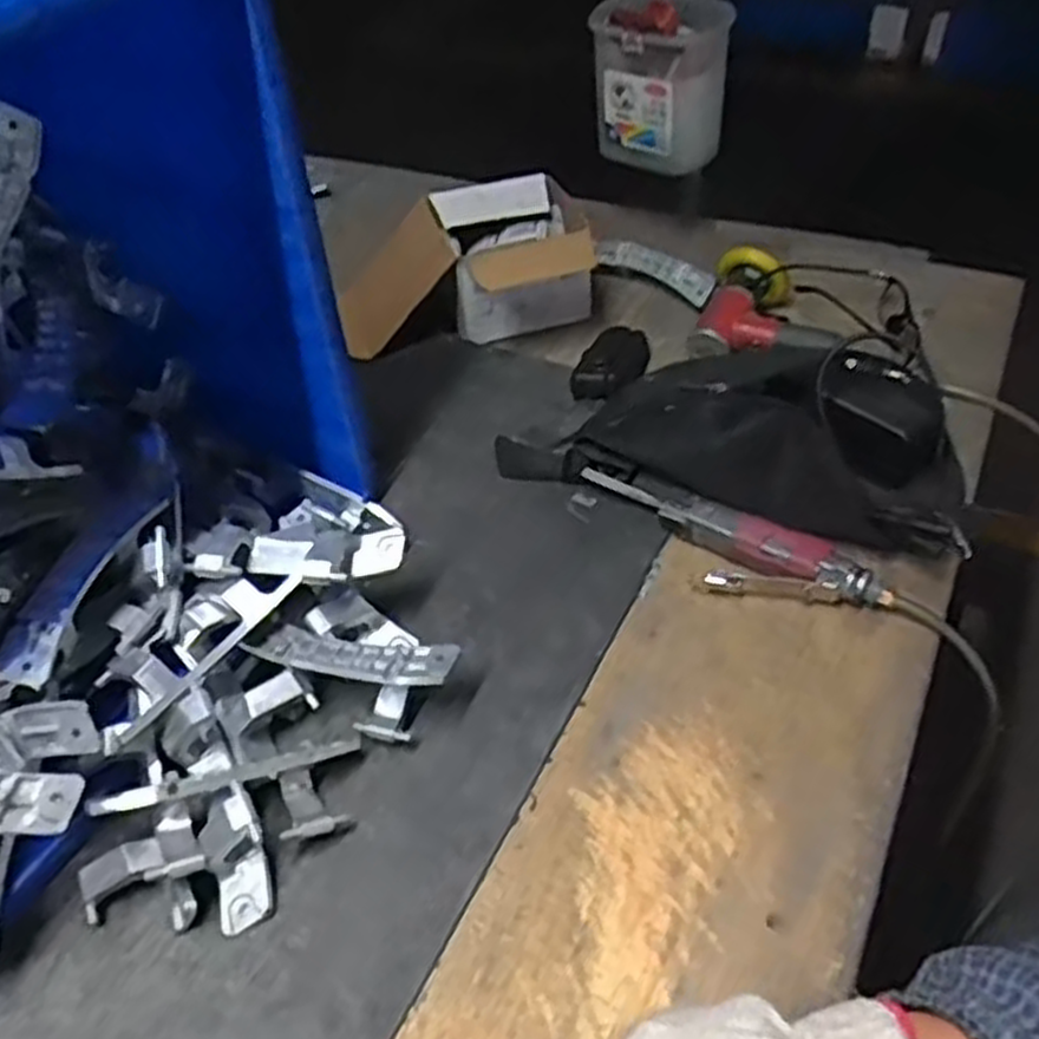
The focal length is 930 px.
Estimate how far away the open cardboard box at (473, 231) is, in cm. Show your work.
Edge pixels: (338, 291), (595, 255)
Actual span: about 26.0 cm
Span in the image = sqrt((595 - 338)^2 + (291 - 255)^2) = 260 px
Depth = focal length * actual span / span in the image = 930 * 26.0 / 260 = 93.0 cm
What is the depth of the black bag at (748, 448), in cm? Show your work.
Edge pixels: (576, 436), (967, 549)
Actual span: about 32.1 cm
Span in the image = sqrt((967 - 576)^2 + (549 - 436)^2) = 407 px
Depth = focal length * actual span / span in the image = 930 * 32.1 / 407 = 73.3 cm
